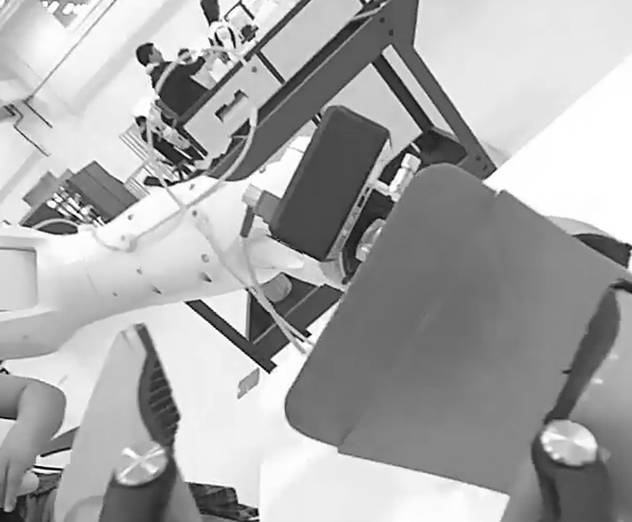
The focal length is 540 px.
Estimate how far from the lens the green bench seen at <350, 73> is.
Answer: 0.99 metres
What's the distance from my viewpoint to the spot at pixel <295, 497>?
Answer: 0.47 metres
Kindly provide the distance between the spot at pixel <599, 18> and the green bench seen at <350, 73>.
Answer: 1.80 metres
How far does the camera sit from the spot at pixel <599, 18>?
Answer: 2.22 metres
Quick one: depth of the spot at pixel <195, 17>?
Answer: 5.96 metres
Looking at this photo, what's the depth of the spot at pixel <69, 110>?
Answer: 5.96 metres
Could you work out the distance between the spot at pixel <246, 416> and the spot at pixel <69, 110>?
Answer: 5.09 metres
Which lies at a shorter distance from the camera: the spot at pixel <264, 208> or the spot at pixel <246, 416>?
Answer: the spot at pixel <264, 208>
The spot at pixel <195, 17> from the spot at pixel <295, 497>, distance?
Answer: 6.26 metres
